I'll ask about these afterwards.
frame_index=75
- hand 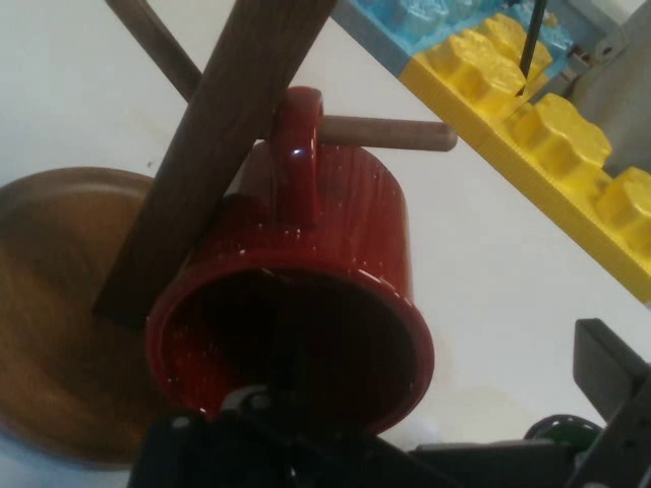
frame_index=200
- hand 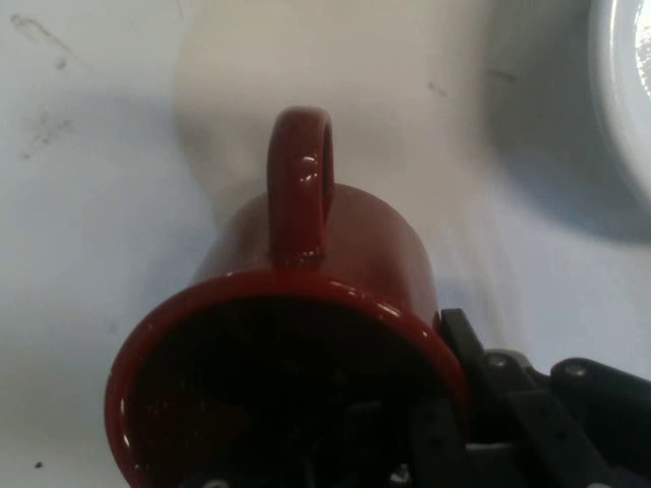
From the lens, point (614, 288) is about 24 cm away.
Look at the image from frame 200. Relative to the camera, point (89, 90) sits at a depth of 24 cm.
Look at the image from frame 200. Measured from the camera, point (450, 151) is 24 cm away.
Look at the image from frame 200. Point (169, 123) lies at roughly 25 cm from the camera.
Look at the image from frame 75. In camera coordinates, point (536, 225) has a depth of 53 cm.
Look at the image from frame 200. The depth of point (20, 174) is 26 cm.
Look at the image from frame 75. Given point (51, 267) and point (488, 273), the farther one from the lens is point (488, 273).
